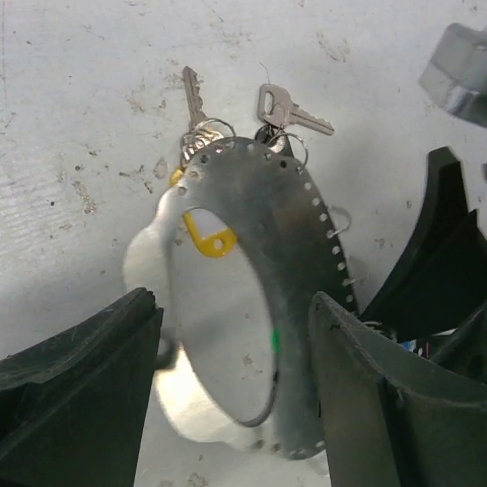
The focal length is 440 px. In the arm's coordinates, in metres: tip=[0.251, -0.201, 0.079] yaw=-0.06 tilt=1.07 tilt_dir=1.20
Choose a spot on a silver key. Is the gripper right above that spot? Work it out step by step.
Silver key: pixel (285, 114)
Where the gripper would land: (165, 297)
Error right in the image: about 0.067 m
Error up in the image: about 0.104 m
Image right, in the arm's axes = (cos(yaw), sin(yaw)) = (cos(-0.06), sin(-0.06)) = (0.998, -0.060)
Image up, in the arm's axes = (-sin(yaw), cos(yaw)) = (0.060, 0.998)
Move = error right * image right + error up * image up = 0.067 * (0.998, -0.060) + 0.104 * (0.060, 0.998) = (0.073, 0.100) m
Target = tip + move = (0.251, -0.201) + (0.073, 0.100) = (0.324, -0.101) m
Distance to move = sqrt(0.073^2 + 0.100^2) = 0.124 m
Lined up (within 0.02 m)? 0.124 >= 0.02, so no
